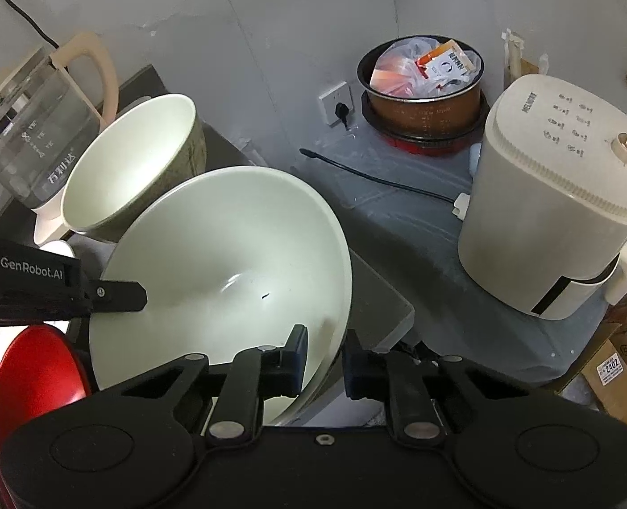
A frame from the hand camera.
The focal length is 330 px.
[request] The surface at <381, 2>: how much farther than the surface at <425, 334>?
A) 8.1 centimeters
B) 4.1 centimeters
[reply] A
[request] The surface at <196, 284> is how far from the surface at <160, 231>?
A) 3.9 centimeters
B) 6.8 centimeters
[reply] A
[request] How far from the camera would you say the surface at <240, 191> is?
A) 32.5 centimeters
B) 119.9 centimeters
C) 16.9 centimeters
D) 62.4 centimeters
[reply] C
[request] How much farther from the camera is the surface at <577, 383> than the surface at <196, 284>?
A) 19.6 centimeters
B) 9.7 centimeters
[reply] A
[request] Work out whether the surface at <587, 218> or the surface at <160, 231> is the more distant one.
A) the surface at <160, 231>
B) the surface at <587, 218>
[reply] B
